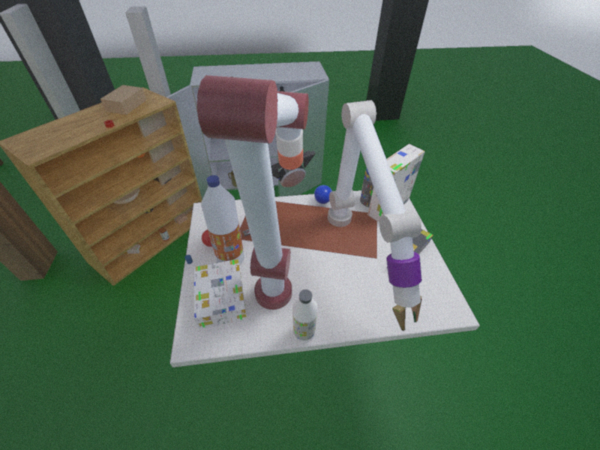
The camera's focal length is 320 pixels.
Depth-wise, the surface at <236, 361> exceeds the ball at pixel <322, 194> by 50.9 cm.
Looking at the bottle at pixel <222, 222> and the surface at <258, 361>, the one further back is the surface at <258, 361>.
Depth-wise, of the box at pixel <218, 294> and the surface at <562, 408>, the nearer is the box at pixel <218, 294>.
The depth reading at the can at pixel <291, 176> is 97.9 cm.
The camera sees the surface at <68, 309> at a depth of 185.2 cm.
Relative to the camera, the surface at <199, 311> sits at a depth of 82.3 cm.
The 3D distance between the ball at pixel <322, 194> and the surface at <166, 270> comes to 135.6 cm.
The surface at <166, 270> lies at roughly 205.1 cm from the camera.
